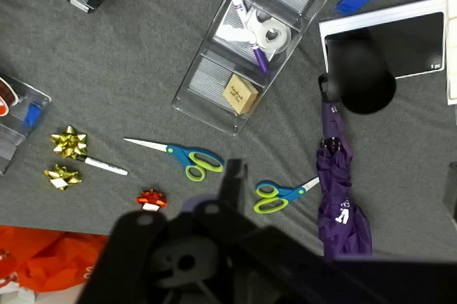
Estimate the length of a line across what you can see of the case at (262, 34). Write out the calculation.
Real size ~ 14.2 cm
Edge pixels: (218, 9), (294, 52)
Apparent size = sqrt((294 - 218)**2 + (52 - 9)**2) = 87 px
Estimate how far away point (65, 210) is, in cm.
88.3
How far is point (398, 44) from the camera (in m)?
0.631
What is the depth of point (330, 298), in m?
0.072
